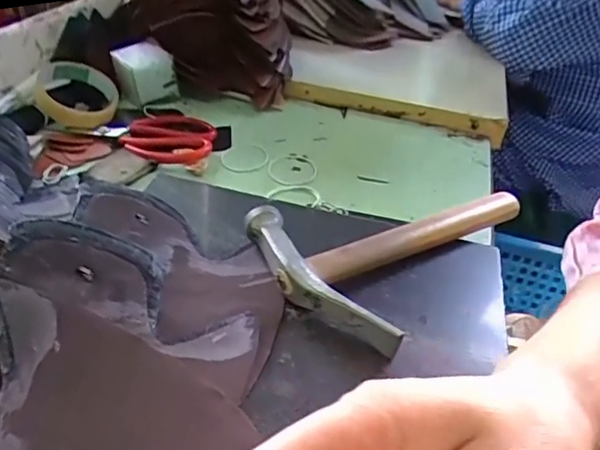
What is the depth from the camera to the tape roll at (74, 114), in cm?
59.1
